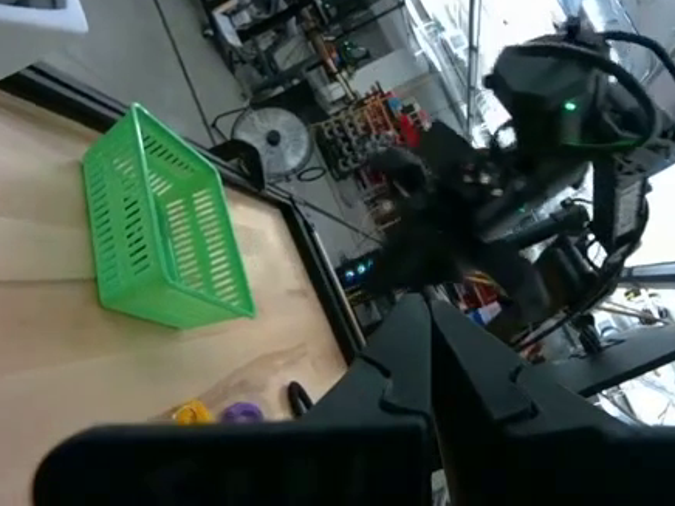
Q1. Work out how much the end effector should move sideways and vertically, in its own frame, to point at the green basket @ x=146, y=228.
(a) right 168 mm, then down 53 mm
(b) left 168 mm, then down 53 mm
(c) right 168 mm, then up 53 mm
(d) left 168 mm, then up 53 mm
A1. b

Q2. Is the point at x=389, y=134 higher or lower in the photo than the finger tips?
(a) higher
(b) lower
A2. a

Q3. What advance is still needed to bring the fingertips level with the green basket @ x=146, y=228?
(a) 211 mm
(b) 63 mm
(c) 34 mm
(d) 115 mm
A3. a

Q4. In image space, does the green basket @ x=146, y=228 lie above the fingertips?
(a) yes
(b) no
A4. a

